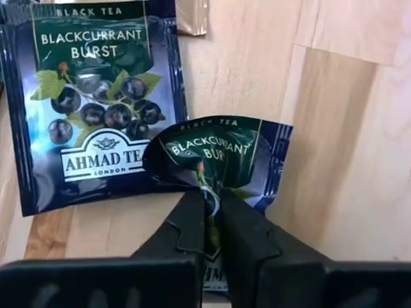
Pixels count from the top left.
The camera depth at the point at (375,58) is 80 millimeters.
The depth of the like sachet at (91,102) is 74 millimeters.
The dark blue blackcurrant sachet at (215,150) is at a depth of 77 millimeters.
The camera is separated from the point at (181,129) by 75 millimeters.
The straight-line distance between the dark blue blackcurrant sachet at (215,150) and the like sachet at (91,102) is 36 millimeters.
The camera sees the point at (374,40) at a depth of 80 millimeters.
The point at (153,208) sits 78 millimeters from the camera.
